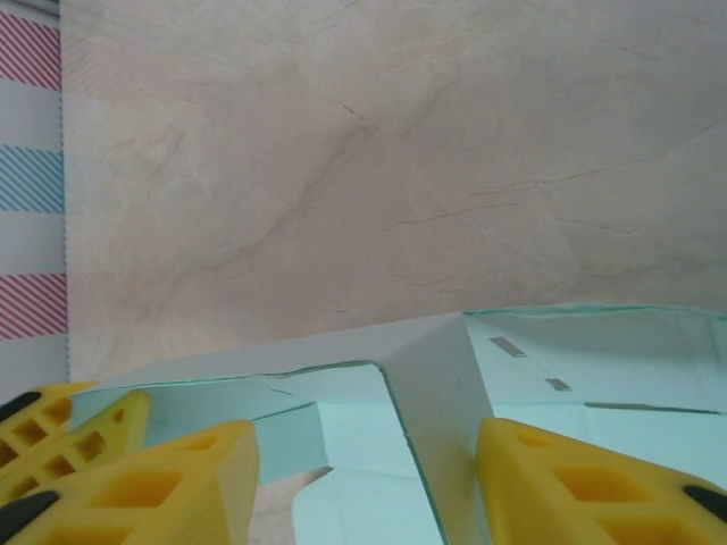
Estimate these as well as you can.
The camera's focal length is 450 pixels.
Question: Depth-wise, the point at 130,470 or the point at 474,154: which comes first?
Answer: The point at 130,470

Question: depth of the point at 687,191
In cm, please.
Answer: 15.2 cm

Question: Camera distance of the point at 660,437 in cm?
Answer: 15.5 cm

